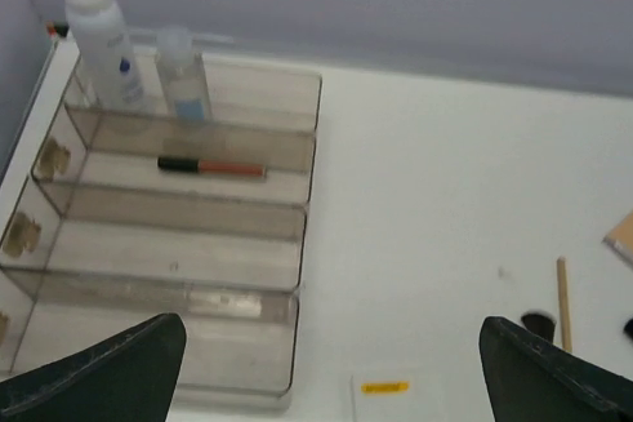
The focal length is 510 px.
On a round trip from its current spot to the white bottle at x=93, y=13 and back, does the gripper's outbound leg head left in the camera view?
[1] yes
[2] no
[1] yes
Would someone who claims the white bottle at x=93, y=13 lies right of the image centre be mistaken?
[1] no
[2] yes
[2] yes
